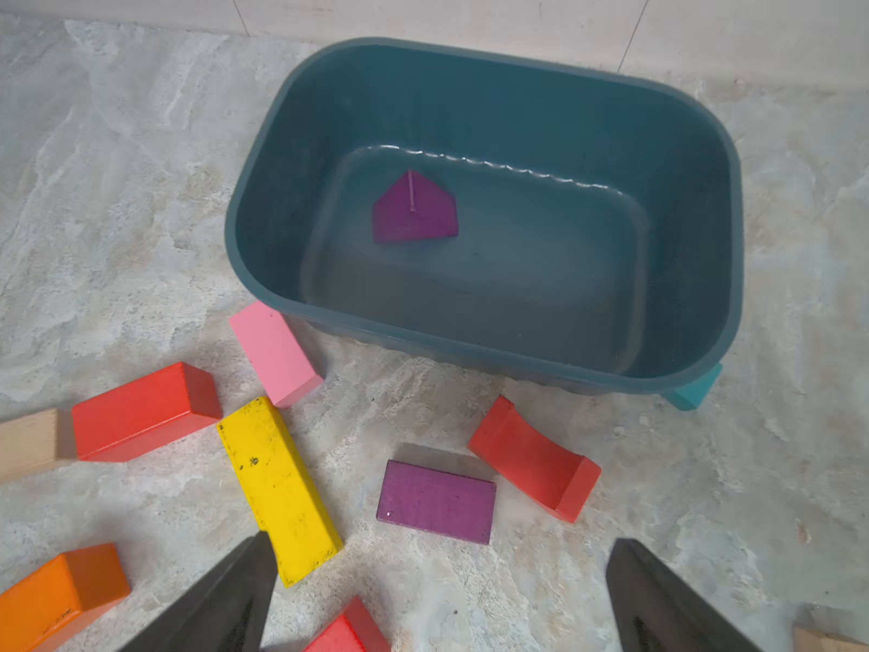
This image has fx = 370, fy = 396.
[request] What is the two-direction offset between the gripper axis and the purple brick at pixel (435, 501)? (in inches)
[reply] left: 0.2 and down: 2.7
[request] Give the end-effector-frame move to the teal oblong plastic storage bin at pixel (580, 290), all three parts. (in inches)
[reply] right: 3.5, up: 0.3 and forward: 6.4
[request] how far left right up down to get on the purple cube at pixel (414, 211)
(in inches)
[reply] left: 0.8 and up: 2.1
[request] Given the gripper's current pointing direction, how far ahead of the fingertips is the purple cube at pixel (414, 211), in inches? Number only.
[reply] 6.7
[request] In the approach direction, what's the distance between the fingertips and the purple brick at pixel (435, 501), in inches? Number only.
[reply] 2.9
